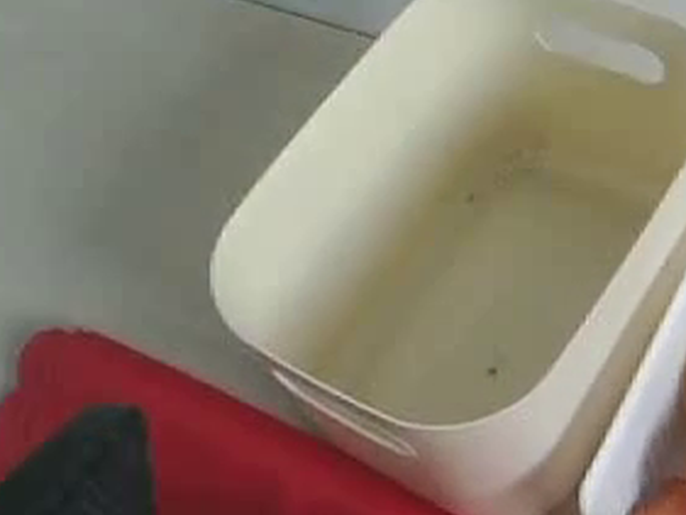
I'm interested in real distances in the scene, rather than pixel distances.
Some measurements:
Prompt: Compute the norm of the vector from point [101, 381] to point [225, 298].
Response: 6.9 inches

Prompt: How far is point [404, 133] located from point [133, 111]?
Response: 10.0 inches

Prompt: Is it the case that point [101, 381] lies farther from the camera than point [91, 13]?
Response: no

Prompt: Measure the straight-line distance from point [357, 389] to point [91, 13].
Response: 15.6 inches

